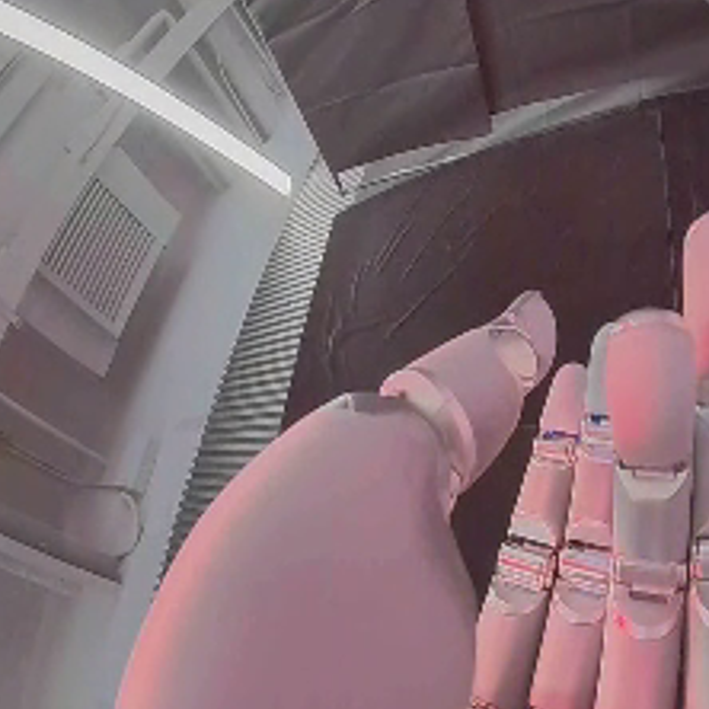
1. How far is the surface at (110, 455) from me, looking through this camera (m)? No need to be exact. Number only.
1.8
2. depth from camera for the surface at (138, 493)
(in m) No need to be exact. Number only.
1.6
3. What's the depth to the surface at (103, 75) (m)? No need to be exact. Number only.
1.3
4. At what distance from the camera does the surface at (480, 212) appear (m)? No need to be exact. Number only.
1.1
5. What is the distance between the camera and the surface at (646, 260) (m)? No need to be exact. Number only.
0.8
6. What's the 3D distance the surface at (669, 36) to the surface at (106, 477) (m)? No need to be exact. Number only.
2.4
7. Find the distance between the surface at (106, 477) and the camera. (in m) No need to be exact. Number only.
1.8
